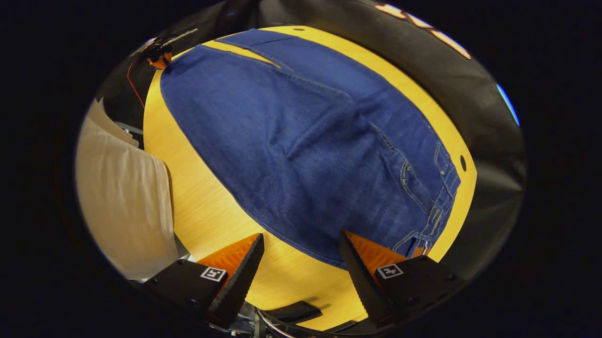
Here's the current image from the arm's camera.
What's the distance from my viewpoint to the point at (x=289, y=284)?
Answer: 5.2 inches
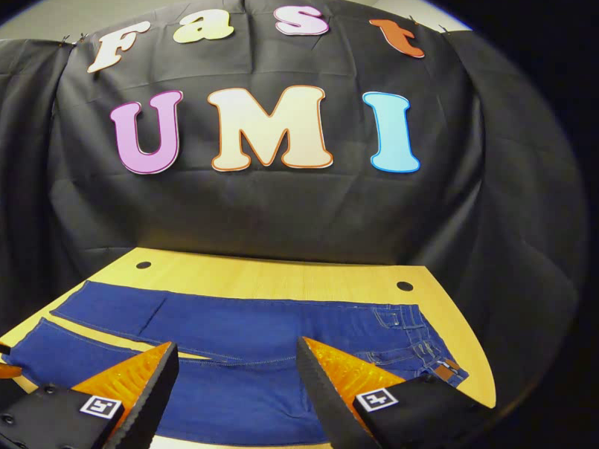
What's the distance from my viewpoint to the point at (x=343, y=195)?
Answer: 24.4 inches
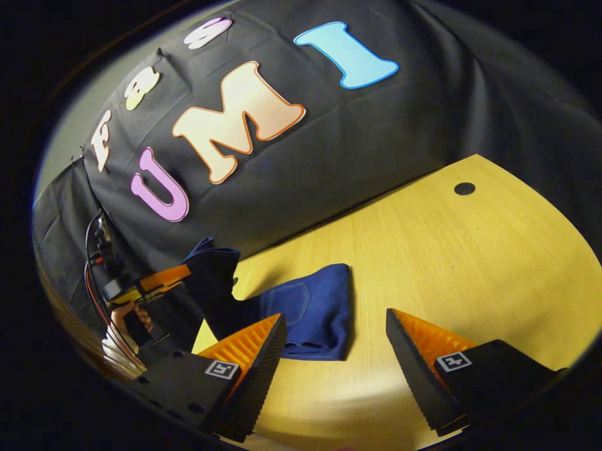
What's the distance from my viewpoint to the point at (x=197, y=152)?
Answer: 21.5 inches
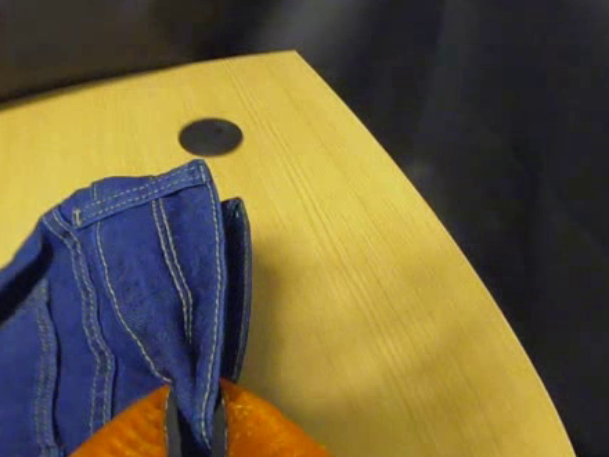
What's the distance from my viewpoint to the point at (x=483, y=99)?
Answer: 21.2 inches
